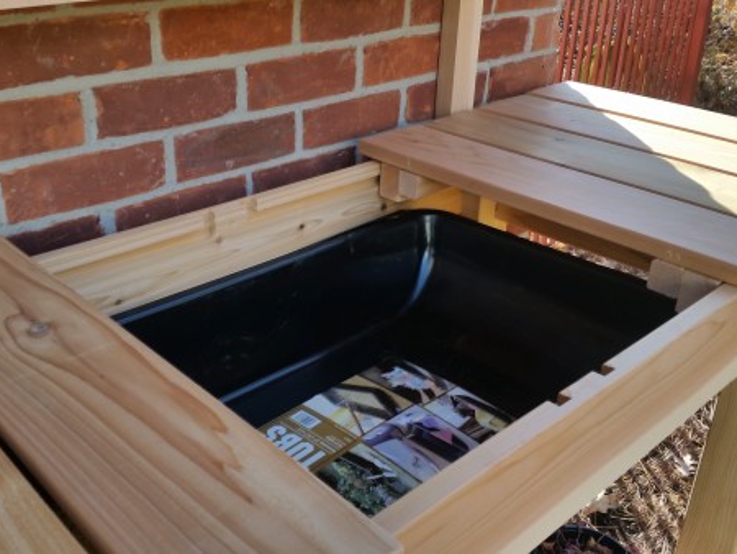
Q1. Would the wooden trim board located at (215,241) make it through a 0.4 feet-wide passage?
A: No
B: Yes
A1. B

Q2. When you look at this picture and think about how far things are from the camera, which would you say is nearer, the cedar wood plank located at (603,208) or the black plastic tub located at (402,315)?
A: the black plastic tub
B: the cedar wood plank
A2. B

